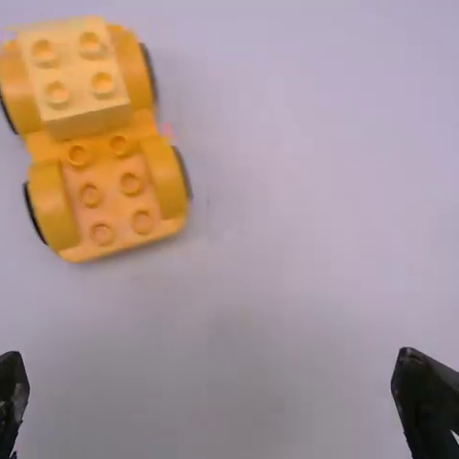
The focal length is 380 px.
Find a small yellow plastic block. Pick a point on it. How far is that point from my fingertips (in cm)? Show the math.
Where the fingertips would meet: pixel (211, 371), depth ≈ 9.5 cm
Small yellow plastic block: pixel (76, 81), depth ≈ 13.2 cm
Forward = object depth - fingertip depth = 13.2 - 9.5 = 3.7 cm
Right of the fingertips ≈ -4.7 cm
Down from the fingertips ≈ -8.9 cm
Distance = √(forward² + right² + down²) = √(3.7² + (-4.7)² + (-8.9)²) = 10.7 cm
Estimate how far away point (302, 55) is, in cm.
19.6
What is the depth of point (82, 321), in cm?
15.6
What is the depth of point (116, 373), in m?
0.16
